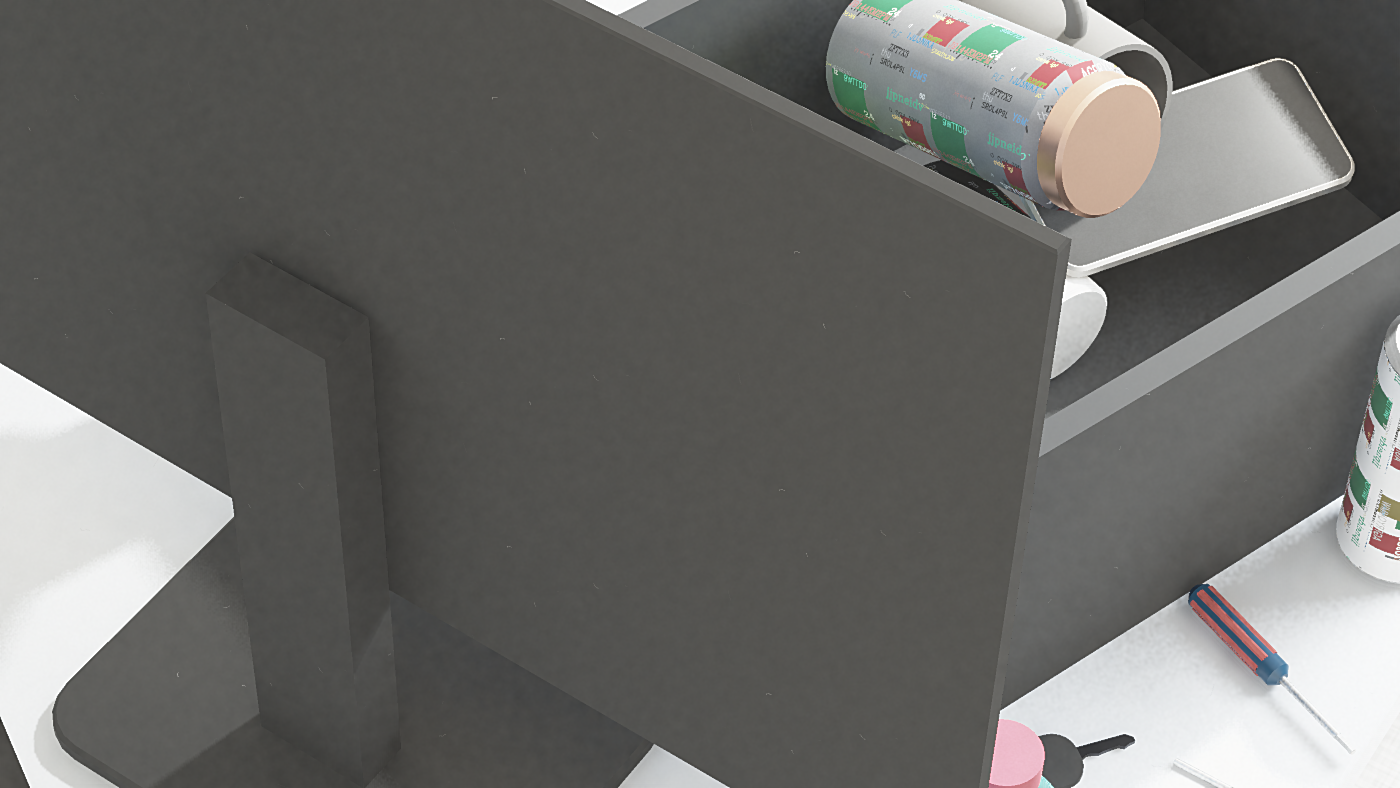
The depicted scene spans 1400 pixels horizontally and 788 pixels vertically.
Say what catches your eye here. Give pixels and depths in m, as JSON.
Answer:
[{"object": "screwdriver", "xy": [1252, 649], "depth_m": 1.483}, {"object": "jar", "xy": [996, 101], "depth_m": 1.454}]

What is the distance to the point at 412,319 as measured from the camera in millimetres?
1224

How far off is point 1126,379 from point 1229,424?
0.268 ft

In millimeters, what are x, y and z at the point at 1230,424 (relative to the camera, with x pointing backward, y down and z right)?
(-1435, 13, 221)

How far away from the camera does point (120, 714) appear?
4.759ft

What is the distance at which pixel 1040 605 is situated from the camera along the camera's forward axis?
1.432 m

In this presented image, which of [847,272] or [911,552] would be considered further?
[911,552]

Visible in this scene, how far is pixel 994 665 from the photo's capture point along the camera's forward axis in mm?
1149

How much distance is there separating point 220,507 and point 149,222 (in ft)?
0.897

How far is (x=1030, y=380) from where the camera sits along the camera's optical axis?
1041 millimetres

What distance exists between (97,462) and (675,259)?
0.522m

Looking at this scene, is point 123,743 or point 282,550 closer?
point 282,550

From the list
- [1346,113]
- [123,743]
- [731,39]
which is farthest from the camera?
[1346,113]

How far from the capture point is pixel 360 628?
1.353 meters

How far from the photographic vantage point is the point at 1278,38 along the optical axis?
5.473 feet

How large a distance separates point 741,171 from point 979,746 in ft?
0.799

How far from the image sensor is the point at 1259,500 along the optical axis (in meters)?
1.503

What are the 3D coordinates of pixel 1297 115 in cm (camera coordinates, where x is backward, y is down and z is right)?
(-159.7, -12.9, 27.7)
